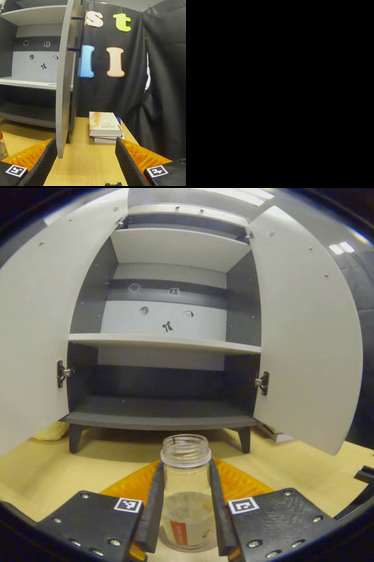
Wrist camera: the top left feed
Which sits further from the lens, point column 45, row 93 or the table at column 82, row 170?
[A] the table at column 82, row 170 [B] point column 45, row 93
B
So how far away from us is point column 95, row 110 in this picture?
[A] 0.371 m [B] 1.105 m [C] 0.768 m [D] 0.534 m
B
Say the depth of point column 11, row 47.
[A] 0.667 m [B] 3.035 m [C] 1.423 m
A
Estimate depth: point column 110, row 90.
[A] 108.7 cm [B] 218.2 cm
A
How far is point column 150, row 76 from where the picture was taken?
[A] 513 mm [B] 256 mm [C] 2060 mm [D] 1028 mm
D
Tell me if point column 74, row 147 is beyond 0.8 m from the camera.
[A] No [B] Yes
A
